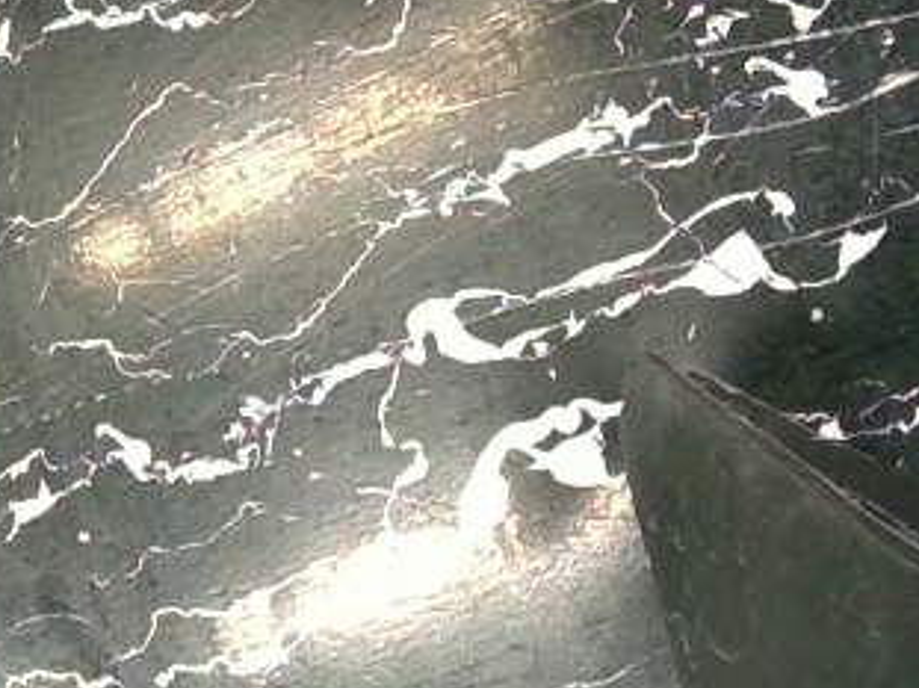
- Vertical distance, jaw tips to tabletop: 17 cm
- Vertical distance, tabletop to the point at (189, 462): 0 cm
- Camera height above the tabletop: 31 cm
